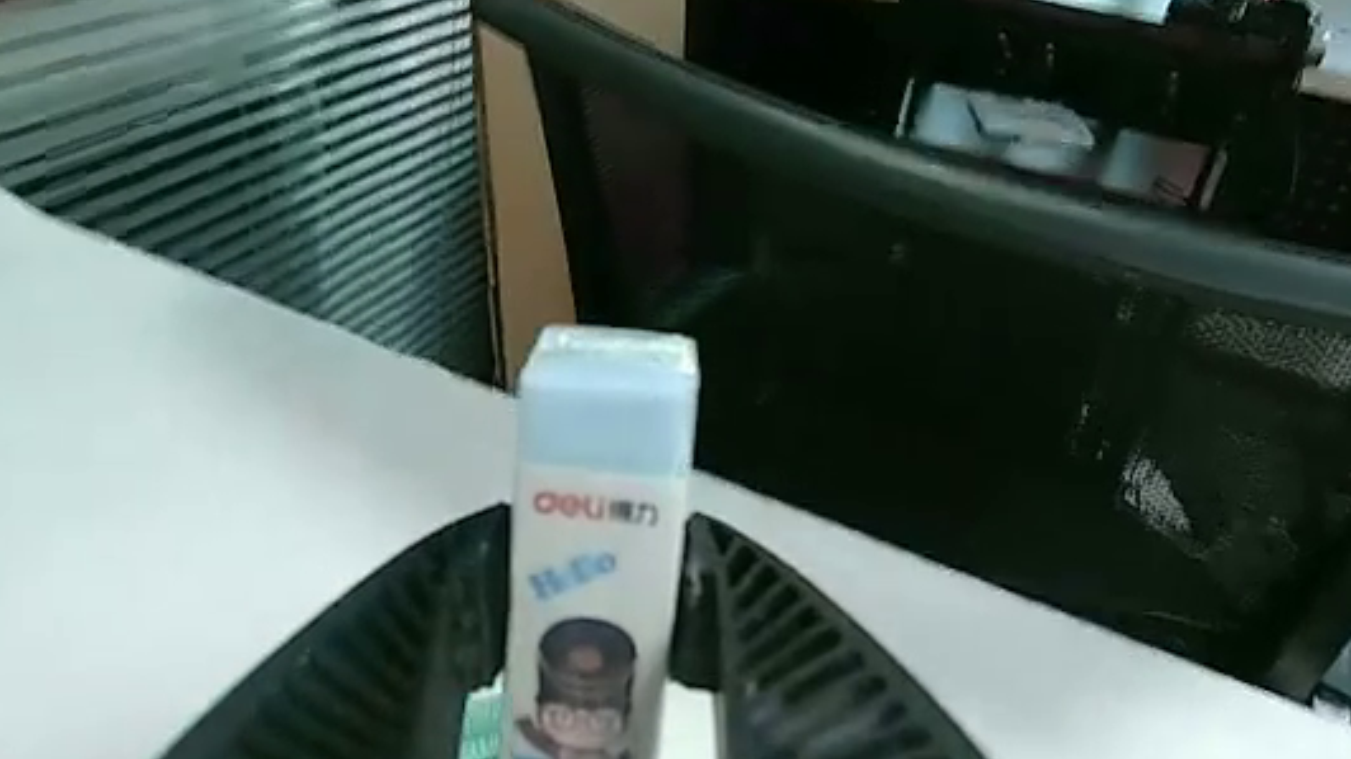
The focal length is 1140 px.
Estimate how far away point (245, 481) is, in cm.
49.3
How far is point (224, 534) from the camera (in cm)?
46.6
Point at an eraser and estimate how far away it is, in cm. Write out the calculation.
Location: (605, 394)
Edges: (511, 616), (670, 630)
Size in pixels = √((670 − 511)² + (630 − 616)²) = 160 px
Actual size ≈ 1.8 cm
Depth = focal length × actual size / size in pixels = 1140 × 1.8 / 160 = 12.8 cm
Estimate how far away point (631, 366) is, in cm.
12.1
